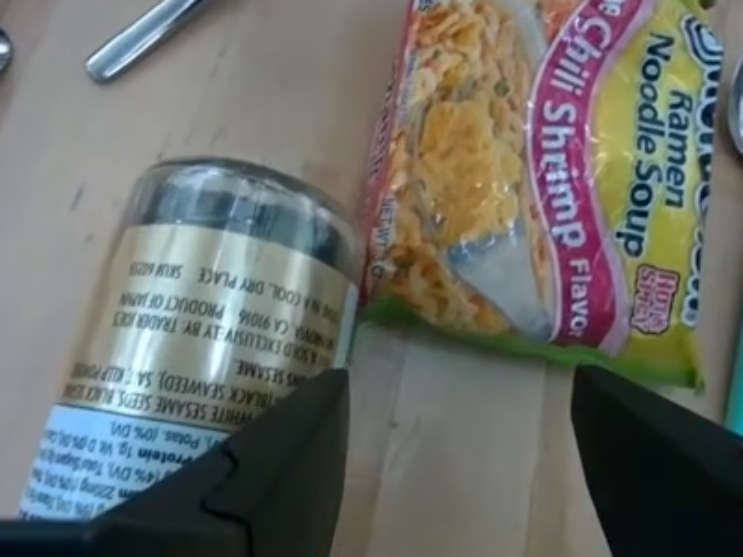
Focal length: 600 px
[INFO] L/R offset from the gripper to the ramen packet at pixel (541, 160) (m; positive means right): +0.026
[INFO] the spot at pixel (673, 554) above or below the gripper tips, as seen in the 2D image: below
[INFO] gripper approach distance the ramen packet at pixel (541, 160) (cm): 7.0
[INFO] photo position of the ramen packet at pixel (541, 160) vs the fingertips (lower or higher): higher
